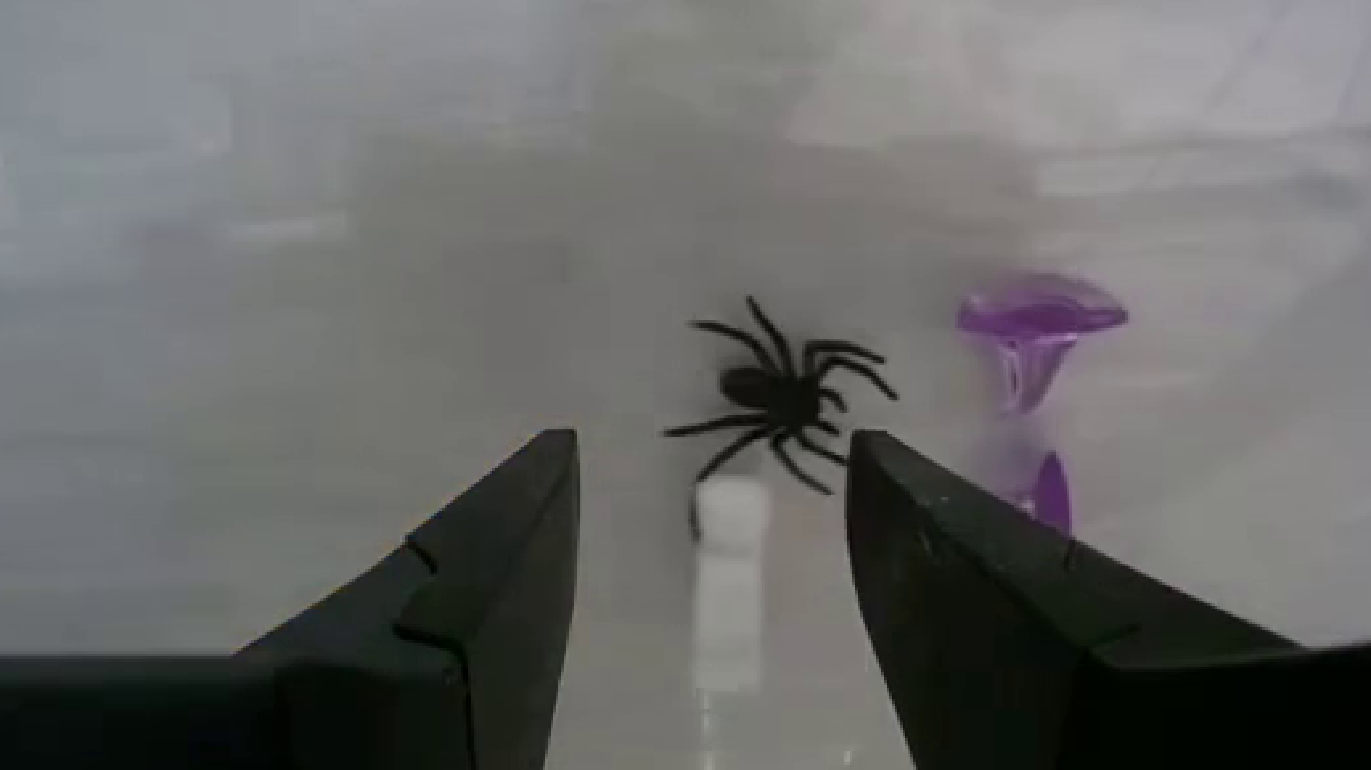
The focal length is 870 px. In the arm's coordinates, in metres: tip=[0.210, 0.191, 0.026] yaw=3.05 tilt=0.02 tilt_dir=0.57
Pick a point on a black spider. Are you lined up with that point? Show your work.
Black spider: at (779, 395)
Spot straight below the gripper: (717, 382)
Offset right in the picture ≈ 0.010 m
Offset up in the picture ≈ -0.002 m
Picture right, in the arm's axes = (cos(yaw), sin(yaw)) = (cos(3.05), sin(3.05)) = (-0.996, 0.091)
Picture up, in the arm's axes = (-sin(yaw), cos(yaw)) = (-0.091, -0.996)
Move = offset right × picture right + offset up × picture up = 0.010 × (-0.996, 0.091) + (-0.002) × (-0.091, -0.996) = (-0.010, 0.003) m
Target = tip + move = (0.210, 0.191) + (-0.010, 0.003) = (0.200, 0.194) m
Distance to move = √((-0.010)² + 0.003²) = 0.010 m
Lined up (within 0.02 m)? 0.010 < 0.02, so yes
